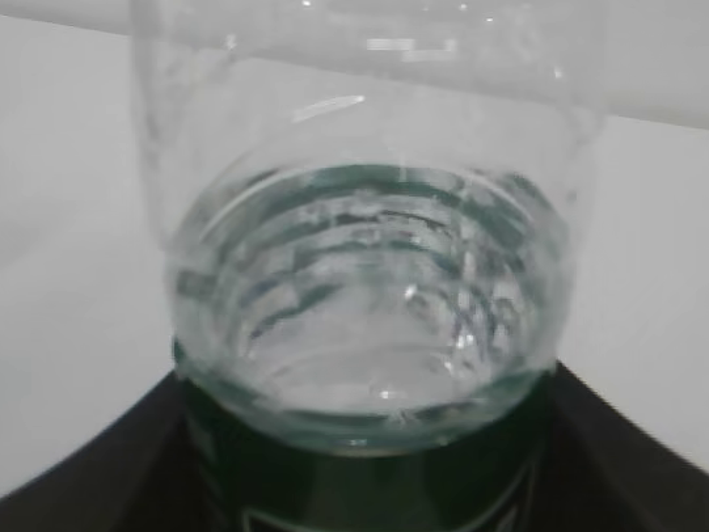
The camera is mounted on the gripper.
Work out whether the surface at (26, 364) or the surface at (8, 161) is the more distant one.
Answer:
the surface at (8, 161)
Work out whether the surface at (564, 340) or the surface at (599, 37) is the more distant one.
Answer:
the surface at (599, 37)
Work out whether the surface at (41, 425) or the surface at (689, 58) is the more distant one.
Answer:
the surface at (689, 58)
Quick one: depth of the surface at (666, 325), in mm? Roughly is fine.
Answer:
295 mm
Q: distance between the surface at (666, 325) and the surface at (599, 37), in mm? Roughly is fine.
Answer:
237 mm
What's the straight distance from the surface at (41, 425) over to the surface at (8, 161), in mm? Roughly is fine.
Answer:
246 mm
